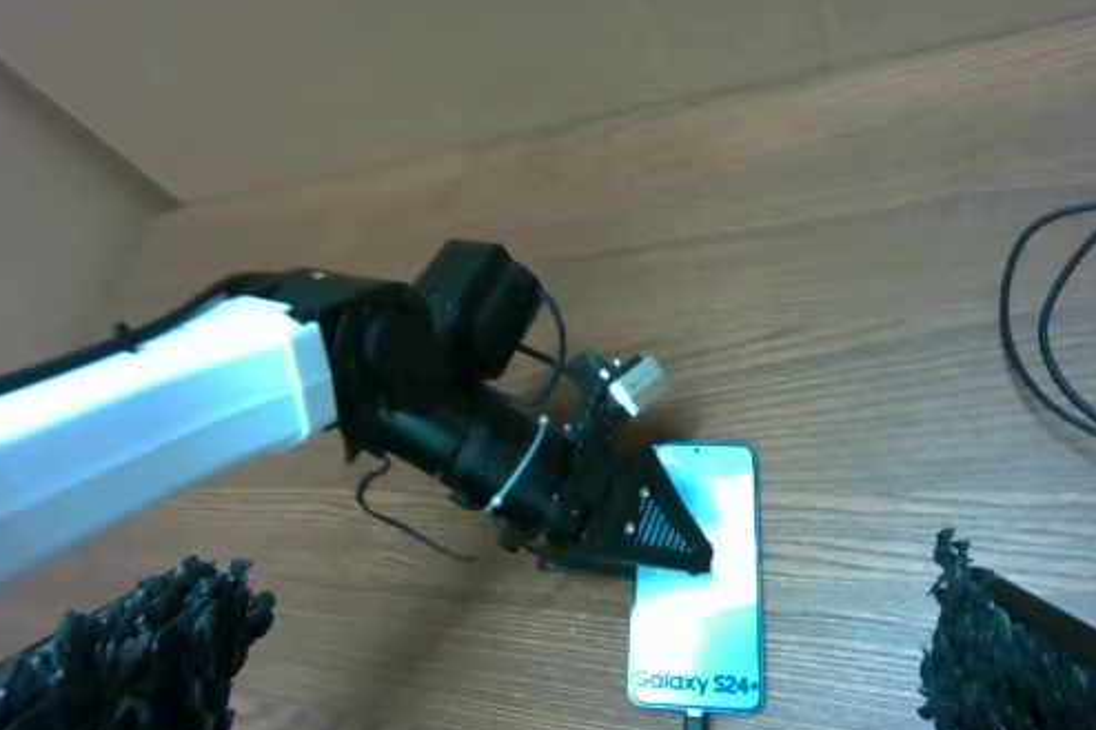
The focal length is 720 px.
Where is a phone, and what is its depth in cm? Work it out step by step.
Location: (695, 626)
Edge pixels: (635, 578), (759, 578)
Apparent size = 759 - 635 = 124 px
True size ≈ 7.6 cm
Distance from the camera = focal length × true size / apparent size = 720 × 7.6 / 124 = 44.1 cm
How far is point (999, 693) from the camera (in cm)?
8.2
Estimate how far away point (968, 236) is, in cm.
49.2
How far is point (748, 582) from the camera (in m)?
0.429
